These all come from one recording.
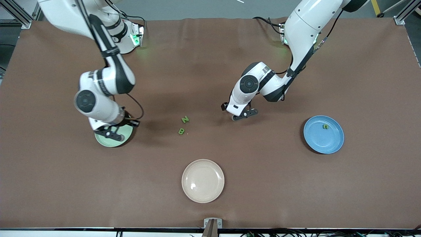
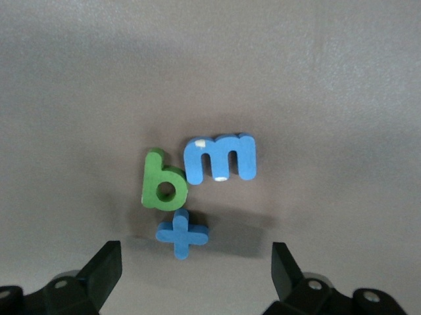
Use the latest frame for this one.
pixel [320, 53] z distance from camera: 119mm
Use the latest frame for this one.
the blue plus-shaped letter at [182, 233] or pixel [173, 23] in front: pixel [173, 23]
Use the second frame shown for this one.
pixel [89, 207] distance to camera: 145mm
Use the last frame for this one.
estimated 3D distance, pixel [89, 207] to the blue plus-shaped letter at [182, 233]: 55mm
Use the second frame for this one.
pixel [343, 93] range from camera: 125mm
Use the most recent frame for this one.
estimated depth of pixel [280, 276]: 130mm
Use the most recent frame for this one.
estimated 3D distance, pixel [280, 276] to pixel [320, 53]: 112mm
